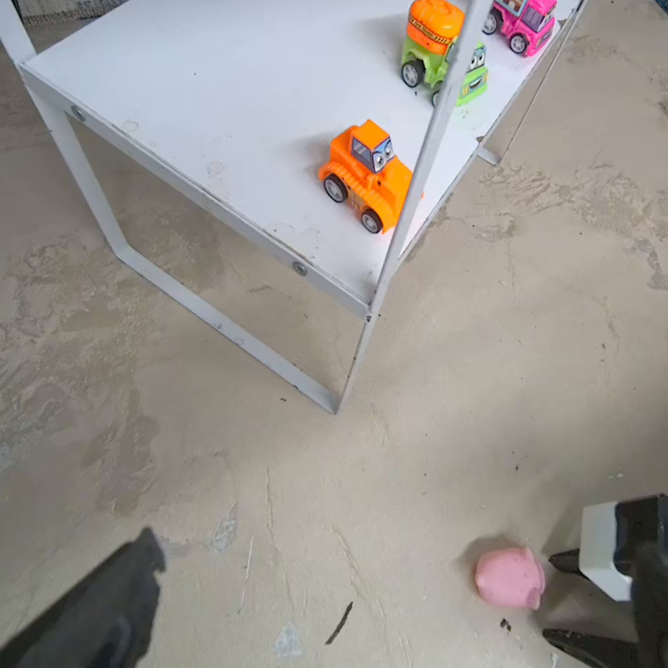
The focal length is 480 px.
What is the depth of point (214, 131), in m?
0.23
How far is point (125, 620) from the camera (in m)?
0.09
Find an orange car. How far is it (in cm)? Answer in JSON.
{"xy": [363, 176], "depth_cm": 21.0}
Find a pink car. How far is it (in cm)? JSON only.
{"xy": [526, 2], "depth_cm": 28.2}
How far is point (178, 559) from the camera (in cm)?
29.4
